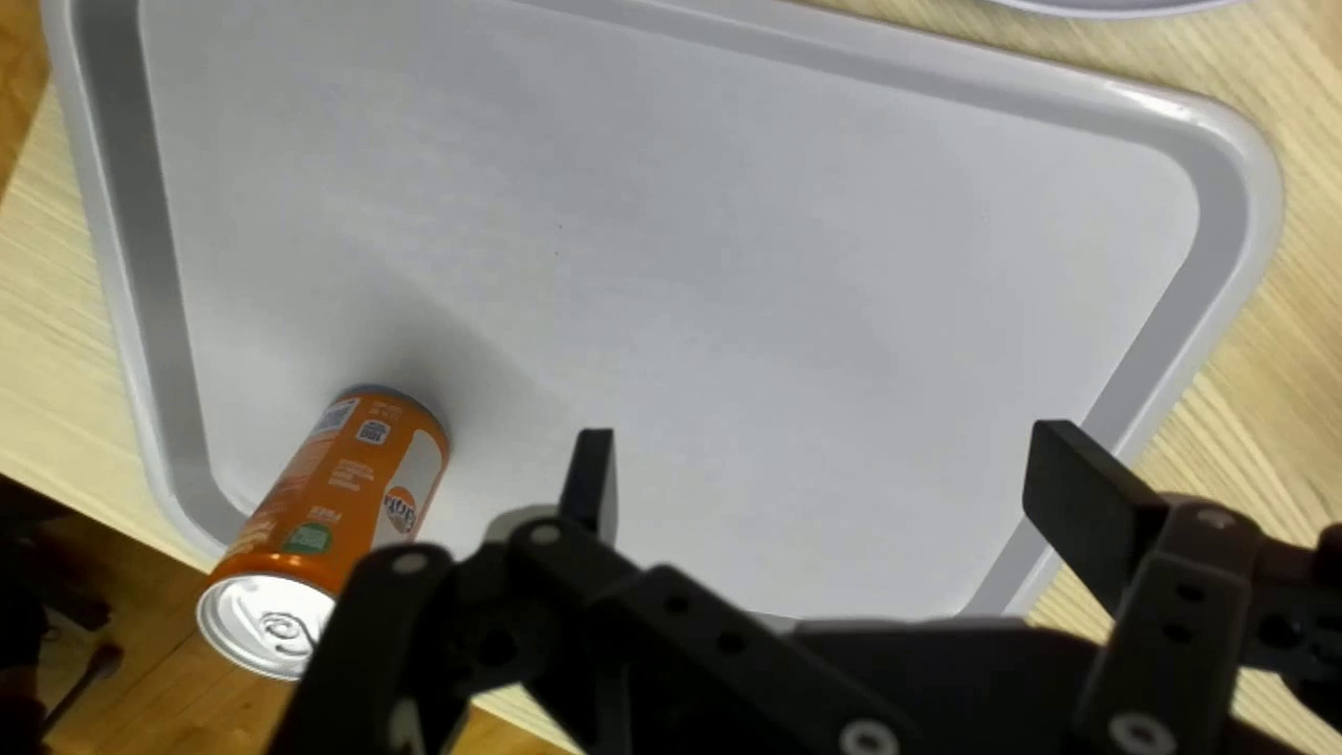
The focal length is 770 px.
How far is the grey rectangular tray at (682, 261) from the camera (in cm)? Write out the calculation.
Real size ~ 43.3 cm
Opposite edges: (108, 303), (1234, 313)
Size in pixels = sqrt((1234 - 108)**2 + (313 - 303)**2) = 1126 px
Distance = focal length * real size / size in pixels = 770 * 43.3 / 1126 = 29.6 cm
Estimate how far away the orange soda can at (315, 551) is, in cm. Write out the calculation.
Real size ~ 11.6 cm
Opposite edges: (236, 664), (419, 403)
Size in pixels = sqrt((419 - 236)**2 + (664 - 403)**2) = 319 px
Distance = focal length * real size / size in pixels = 770 * 11.6 / 319 = 28.0 cm
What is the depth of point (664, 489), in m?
0.355
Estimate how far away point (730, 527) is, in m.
0.366
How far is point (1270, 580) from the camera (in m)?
0.111
